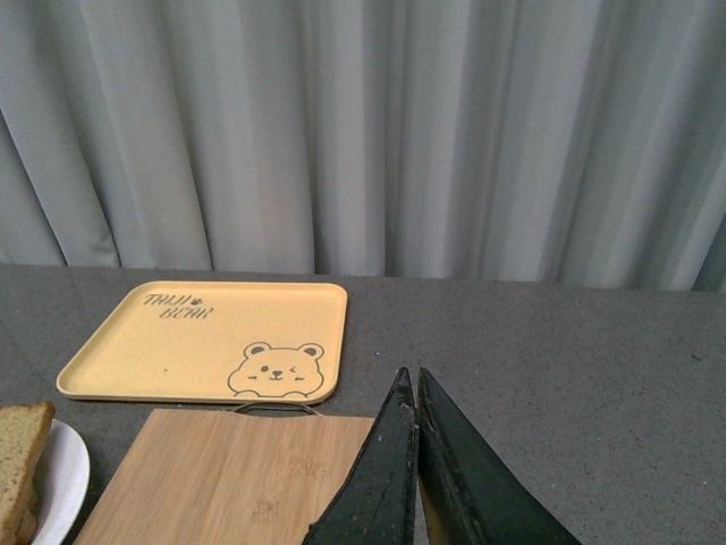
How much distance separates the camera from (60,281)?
0.69 meters

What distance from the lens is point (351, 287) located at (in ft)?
2.22

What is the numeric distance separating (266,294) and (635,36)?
0.58 m

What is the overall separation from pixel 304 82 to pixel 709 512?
2.010ft

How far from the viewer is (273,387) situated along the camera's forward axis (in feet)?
1.60

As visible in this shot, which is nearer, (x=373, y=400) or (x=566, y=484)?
(x=566, y=484)

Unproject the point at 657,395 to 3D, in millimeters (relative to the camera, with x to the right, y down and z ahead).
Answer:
(315, 126, 480)

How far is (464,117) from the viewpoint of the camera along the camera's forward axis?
1.915ft

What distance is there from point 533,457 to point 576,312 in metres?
0.27

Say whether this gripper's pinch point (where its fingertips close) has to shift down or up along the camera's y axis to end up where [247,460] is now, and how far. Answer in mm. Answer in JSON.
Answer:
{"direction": "down", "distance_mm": 137}

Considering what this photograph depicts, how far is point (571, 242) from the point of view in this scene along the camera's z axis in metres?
0.70

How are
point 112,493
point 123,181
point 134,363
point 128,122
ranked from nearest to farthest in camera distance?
point 112,493 < point 134,363 < point 128,122 < point 123,181

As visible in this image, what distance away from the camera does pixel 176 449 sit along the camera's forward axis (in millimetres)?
406

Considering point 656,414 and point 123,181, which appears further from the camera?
point 123,181

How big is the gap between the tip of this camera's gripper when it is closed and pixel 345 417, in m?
0.35

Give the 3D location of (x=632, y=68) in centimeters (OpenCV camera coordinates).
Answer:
(33.6, -26.1, 55.8)

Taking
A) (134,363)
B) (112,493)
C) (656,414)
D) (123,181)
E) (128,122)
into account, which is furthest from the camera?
(123,181)

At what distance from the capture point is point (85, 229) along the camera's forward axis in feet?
2.24

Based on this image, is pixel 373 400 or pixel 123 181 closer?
pixel 373 400

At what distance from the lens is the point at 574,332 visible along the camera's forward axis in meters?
0.58

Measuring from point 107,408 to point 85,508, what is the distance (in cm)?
12.0

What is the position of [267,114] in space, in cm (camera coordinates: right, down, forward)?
(-12.3, -21.0, 57.7)

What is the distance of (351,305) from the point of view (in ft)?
2.08

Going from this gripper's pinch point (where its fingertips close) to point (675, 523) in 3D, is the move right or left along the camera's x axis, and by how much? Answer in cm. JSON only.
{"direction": "right", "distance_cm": 24.2}

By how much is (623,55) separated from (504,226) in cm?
26.0

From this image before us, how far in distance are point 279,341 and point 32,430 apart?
0.26m

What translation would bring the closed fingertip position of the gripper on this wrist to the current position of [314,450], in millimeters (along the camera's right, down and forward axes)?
(-51, 131, 302)
